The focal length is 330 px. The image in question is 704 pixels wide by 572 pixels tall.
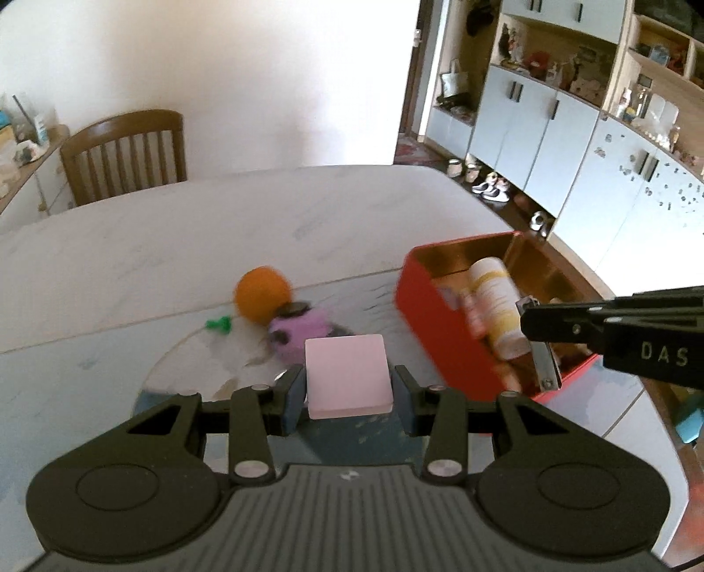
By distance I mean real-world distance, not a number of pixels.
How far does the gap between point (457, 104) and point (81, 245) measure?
118.73 inches

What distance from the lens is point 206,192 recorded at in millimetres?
469

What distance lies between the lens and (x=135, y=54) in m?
0.657

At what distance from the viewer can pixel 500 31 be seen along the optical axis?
165.1 centimetres

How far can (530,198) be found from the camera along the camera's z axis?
2006 mm

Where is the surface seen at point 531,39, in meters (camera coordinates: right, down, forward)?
(1.395, -1.940, 1.652)

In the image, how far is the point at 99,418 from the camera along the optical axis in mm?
211

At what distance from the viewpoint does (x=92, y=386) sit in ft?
0.754

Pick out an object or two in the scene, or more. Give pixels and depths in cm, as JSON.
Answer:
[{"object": "pink square block", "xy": [348, 376], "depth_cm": 15.4}, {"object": "table", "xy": [176, 229], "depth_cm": 40.0}]

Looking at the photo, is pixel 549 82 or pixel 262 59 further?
pixel 549 82

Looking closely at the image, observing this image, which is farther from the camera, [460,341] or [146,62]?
[146,62]

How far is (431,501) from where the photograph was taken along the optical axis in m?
0.049

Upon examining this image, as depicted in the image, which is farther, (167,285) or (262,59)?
(262,59)

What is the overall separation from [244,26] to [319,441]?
1131mm

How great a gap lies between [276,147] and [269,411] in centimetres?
119.4

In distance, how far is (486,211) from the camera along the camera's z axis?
52.3cm

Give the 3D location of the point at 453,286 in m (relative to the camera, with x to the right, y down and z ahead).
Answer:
(0.120, -0.008, 0.365)

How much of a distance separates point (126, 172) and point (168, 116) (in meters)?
0.258
